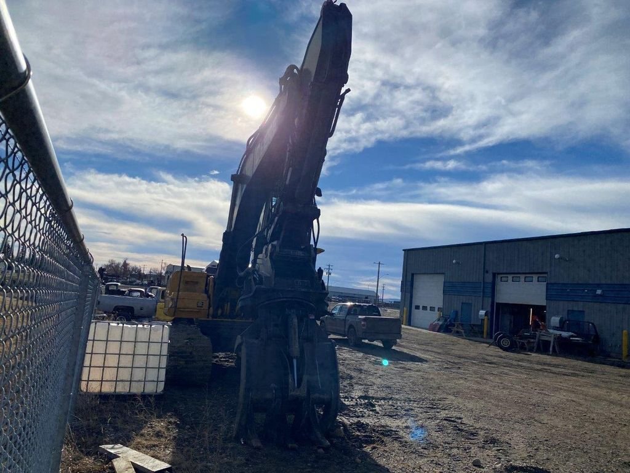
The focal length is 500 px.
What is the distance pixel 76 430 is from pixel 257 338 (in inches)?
104

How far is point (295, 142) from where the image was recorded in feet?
25.6

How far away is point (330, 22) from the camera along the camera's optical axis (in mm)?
7129

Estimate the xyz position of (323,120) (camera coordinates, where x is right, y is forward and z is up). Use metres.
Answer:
(0.12, 7.44, 1.71)

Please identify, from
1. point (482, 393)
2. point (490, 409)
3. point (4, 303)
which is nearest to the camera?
point (4, 303)

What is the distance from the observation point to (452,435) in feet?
25.4

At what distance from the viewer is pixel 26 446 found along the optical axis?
224cm

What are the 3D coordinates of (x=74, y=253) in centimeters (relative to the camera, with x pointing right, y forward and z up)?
(-149, 313, -11)

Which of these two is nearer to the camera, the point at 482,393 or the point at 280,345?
the point at 280,345

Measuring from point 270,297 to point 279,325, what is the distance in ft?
1.41

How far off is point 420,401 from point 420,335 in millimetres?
19242

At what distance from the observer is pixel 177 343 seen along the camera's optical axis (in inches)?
383

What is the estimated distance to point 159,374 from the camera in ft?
28.6

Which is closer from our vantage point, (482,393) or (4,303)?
(4,303)

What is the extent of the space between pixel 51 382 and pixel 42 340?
0.90 metres

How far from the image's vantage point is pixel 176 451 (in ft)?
20.3

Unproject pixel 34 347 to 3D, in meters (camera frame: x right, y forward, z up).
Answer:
(-1.11, 2.00, -0.44)

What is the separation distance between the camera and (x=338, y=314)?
2125 cm

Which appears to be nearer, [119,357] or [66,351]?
[66,351]

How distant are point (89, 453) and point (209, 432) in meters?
1.61

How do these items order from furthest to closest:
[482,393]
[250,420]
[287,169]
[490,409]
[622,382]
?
[622,382]
[482,393]
[490,409]
[287,169]
[250,420]

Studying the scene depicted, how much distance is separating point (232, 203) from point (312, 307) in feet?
15.0

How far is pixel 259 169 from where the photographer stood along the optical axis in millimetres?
9727
